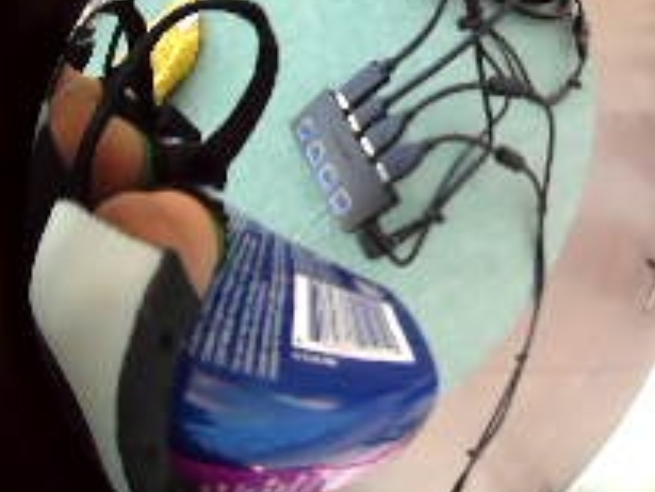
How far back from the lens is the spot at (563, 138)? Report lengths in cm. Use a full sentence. Measured from the camera, the spot at (563, 138) is 13.7 cm away.
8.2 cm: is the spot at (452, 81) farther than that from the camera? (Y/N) Y
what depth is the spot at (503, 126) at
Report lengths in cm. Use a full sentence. The z-distance from the camera to the spot at (503, 126) is 14.7 cm.
